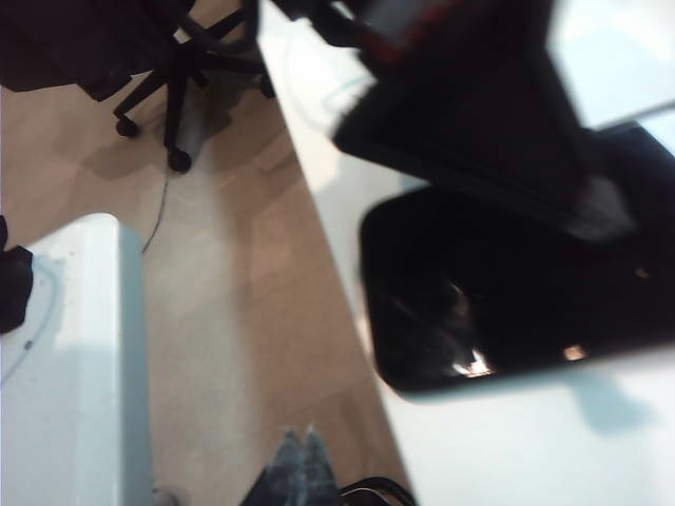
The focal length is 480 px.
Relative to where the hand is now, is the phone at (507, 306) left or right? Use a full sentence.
The lateral correction needed for the phone at (507, 306) is to the right.
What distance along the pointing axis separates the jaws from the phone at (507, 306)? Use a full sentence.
To be level with the phone at (507, 306), the gripper must still advance 0.070 metres.
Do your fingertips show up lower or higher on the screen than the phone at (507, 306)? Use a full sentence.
In the picture, the fingertips appear lower than the phone at (507, 306).
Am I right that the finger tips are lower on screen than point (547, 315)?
Yes.
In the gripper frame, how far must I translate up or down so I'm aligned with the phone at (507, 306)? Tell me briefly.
Move the gripper 0.020 metres down.
